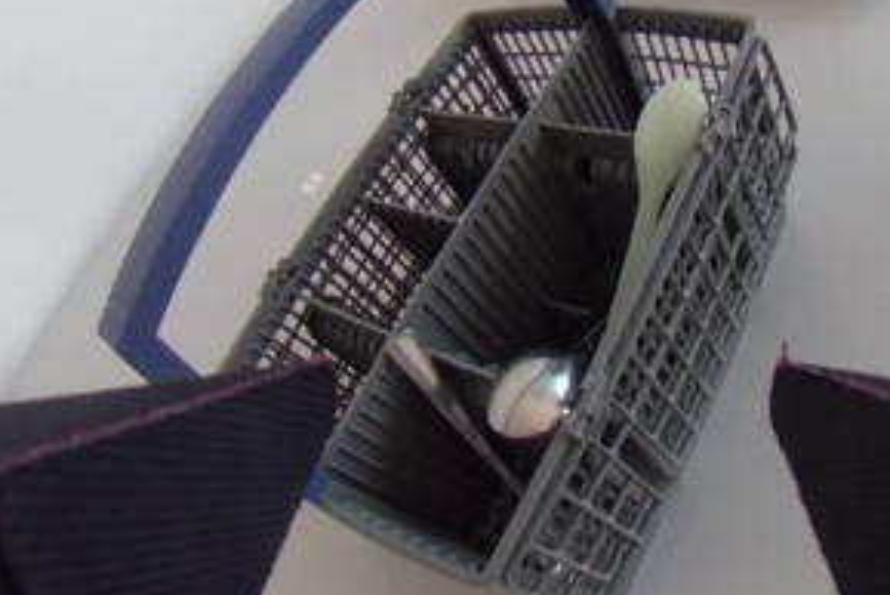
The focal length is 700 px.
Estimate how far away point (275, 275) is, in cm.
26.9
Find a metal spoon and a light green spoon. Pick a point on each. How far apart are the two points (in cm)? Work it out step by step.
Metal spoon: at (515, 389), depth ~ 20.4 cm
Light green spoon: at (666, 158), depth ~ 24.2 cm
Difference across the image ~ 8.8 cm
Depth difference = 24.2 - 20.4 = 3.8 cm
Total distance = sqrt(difference across the image**2 + depth difference**2) = sqrt(8.8**2 + 3.8**2) = 9.6 cm
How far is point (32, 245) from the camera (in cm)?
55.3
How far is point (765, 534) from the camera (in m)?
0.247
